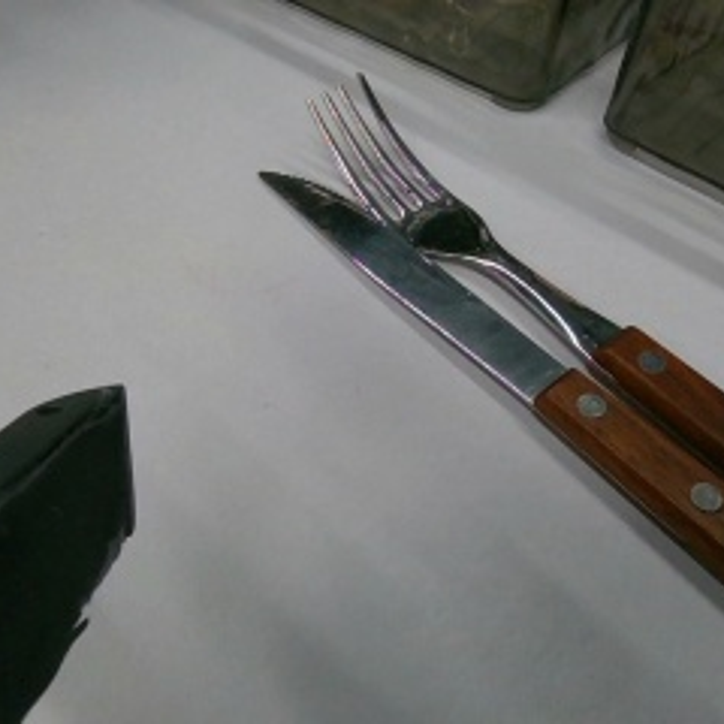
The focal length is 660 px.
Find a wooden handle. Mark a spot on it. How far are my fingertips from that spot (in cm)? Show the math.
Where the fingertips would meet: pixel (416, 401), depth ≈ 11.2 cm
Wooden handle: pixel (659, 381), depth ≈ 13.9 cm
Ahead = object depth - fingertip depth = 13.9 - 11.2 = 2.7 cm
Right of the fingertips ≈ 5.4 cm
Down from the fingertips ≈ -0.2 cm
Straight-line distance = √(ahead² + right² + down²) = √(2.7² + 5.4² + (-0.2)²) = 6.0 cm
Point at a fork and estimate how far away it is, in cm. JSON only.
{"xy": [399, 188], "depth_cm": 18.8}
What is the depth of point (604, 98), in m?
0.213
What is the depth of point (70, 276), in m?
0.171
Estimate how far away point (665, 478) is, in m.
0.126
